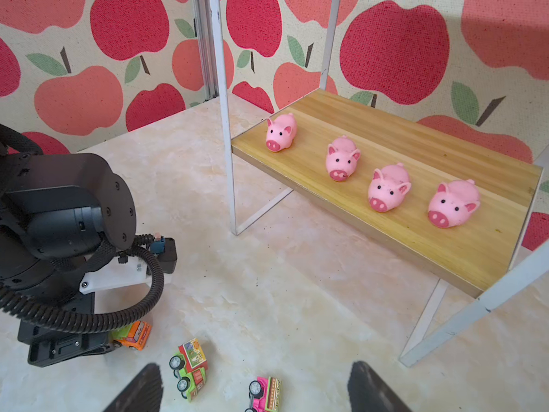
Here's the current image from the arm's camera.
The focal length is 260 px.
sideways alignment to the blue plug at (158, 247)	Left: 10.5 centimeters
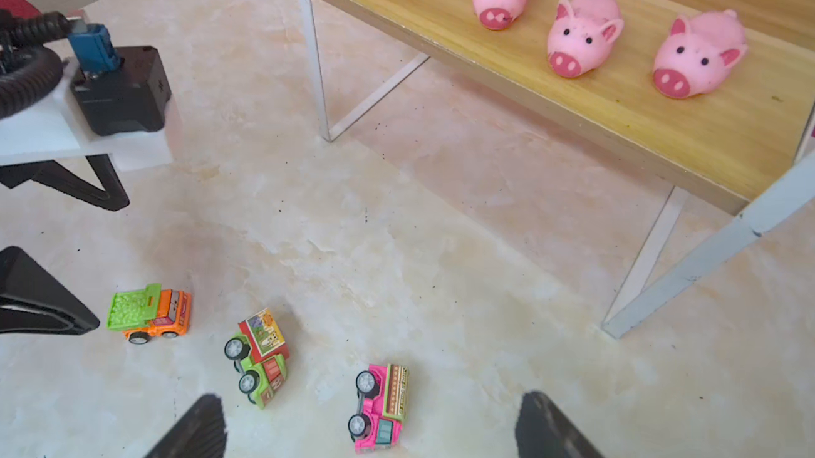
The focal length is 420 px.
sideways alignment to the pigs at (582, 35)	Right: 10.8 centimeters
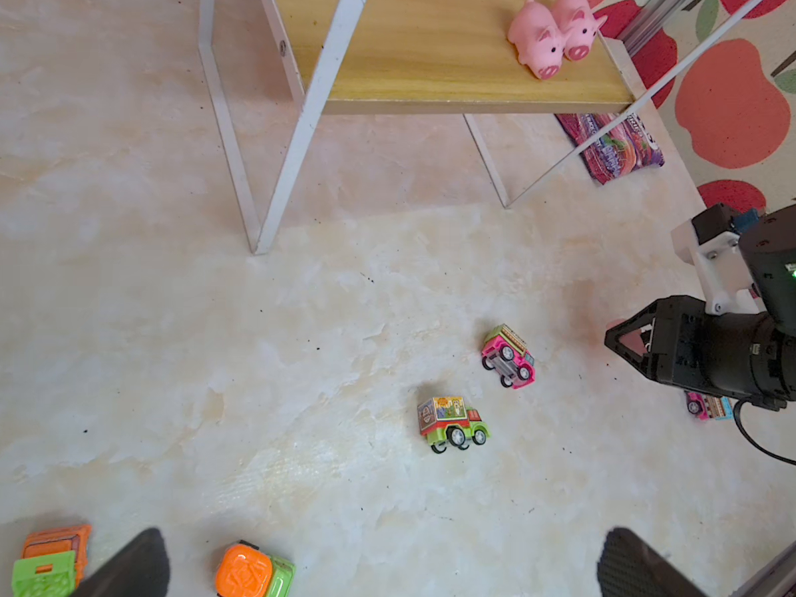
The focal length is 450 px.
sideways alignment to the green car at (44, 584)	Left: 16.8 centimeters
